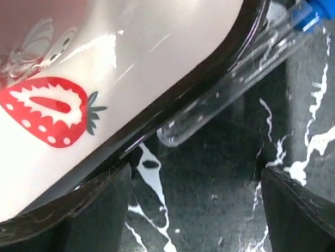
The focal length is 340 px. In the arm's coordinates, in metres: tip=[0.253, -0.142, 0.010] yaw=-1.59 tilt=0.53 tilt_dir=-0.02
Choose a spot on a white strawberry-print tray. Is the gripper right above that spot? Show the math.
White strawberry-print tray: pixel (179, 5)
Going straight down, the gripper lands at: (193, 170)
Gap right in the image ≈ -0.005 m
Gap up in the image ≈ 0.069 m
Image right, in the arm's axes = (cos(yaw), sin(yaw)) = (cos(-1.59), sin(-1.59)) = (-0.019, -1.000)
Image up, in the arm's axes = (-sin(yaw), cos(yaw)) = (1.000, -0.019)
Move = gap right × image right + gap up × image up = -0.005 × (-0.019, -1.000) + 0.069 × (1.000, -0.019) = (0.069, 0.004) m
Goal = tip + move = (0.253, -0.142) + (0.069, 0.004) = (0.322, -0.138) m
Length of the move = √(0.069² + 0.004²) = 0.069 m
Lined up (within 0.02 m)? 0.069 ≥ 0.02, so no
